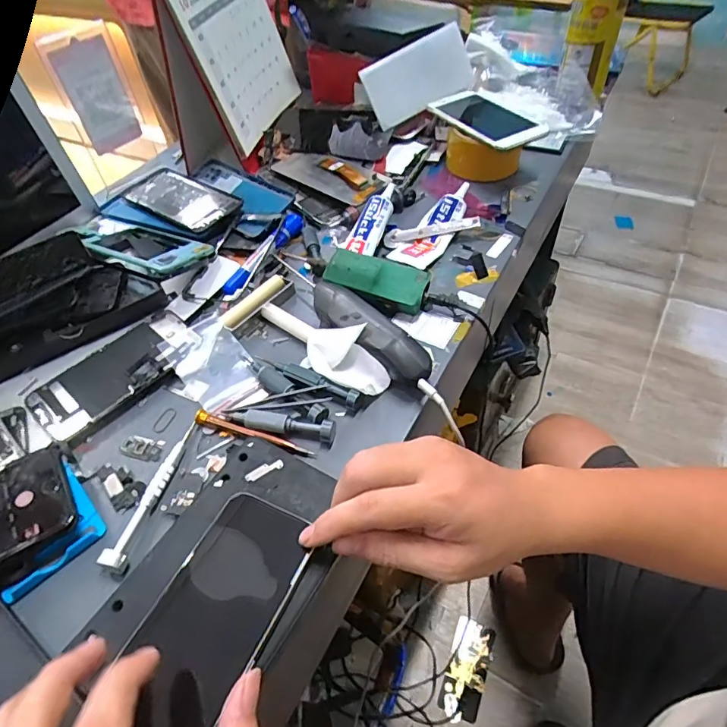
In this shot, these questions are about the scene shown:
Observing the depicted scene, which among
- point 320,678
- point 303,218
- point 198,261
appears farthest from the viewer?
point 320,678

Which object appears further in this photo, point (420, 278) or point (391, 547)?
point (420, 278)

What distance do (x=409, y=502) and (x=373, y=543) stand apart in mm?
37

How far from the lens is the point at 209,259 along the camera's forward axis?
0.521m

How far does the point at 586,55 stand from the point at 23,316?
723 mm

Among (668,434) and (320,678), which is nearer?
(320,678)

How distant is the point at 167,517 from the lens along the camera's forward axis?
0.345 metres

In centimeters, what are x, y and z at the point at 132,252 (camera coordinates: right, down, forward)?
(-24.6, -11.8, 51.1)

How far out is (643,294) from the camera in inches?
58.37

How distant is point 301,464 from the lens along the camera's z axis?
1.154ft

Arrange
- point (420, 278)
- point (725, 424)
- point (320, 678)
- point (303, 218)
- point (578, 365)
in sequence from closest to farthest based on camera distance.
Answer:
point (420, 278) → point (303, 218) → point (320, 678) → point (725, 424) → point (578, 365)

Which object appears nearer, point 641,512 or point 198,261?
point 641,512

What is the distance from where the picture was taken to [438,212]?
540 millimetres

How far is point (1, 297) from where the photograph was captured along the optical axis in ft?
1.486

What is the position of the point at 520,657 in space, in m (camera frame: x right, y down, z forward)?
(0.283, 0.529, 0.864)

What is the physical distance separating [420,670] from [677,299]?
4.061 ft

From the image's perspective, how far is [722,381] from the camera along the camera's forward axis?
1246 mm

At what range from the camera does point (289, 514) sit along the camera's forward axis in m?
0.321

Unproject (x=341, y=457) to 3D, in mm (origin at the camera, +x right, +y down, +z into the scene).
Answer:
(-17, 73, 373)

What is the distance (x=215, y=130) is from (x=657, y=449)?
116.7 cm

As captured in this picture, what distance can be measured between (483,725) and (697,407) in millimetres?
895

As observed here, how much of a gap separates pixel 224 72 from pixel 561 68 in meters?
0.456

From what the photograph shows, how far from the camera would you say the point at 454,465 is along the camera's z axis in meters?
0.288
